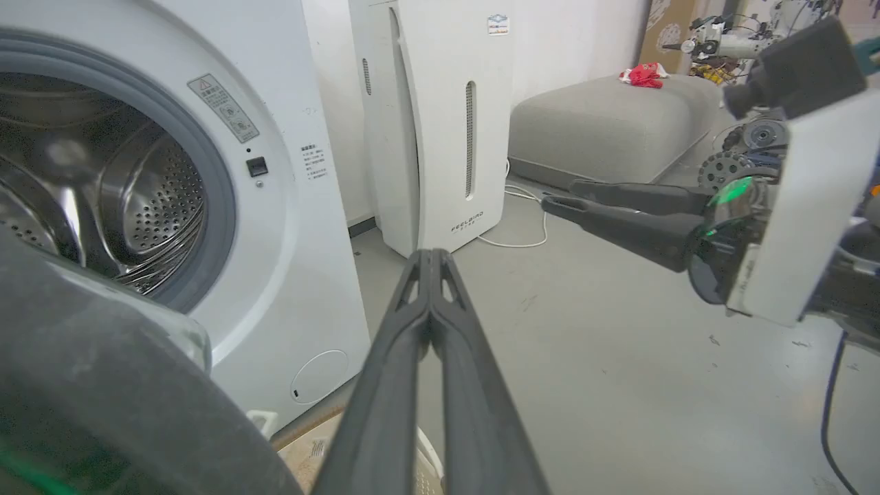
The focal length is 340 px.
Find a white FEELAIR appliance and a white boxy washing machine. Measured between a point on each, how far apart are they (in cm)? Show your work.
White FEELAIR appliance: pixel (432, 45), depth ≈ 69.7 cm
White boxy washing machine: pixel (169, 186), depth ≈ 64.0 cm
Gap in the image plane ≈ 59.1 cm
Depth gap = 69.7 - 64.0 = 5.7 cm
Straight-line distance = √(gap in the image plane² + depth gap²) = √(59.1² + 5.7²) = 59.4 cm
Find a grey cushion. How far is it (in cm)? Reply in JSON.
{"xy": [606, 131], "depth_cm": 114.9}
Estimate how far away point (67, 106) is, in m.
0.49
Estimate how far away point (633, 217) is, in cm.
17.0
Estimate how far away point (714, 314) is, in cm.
78.9
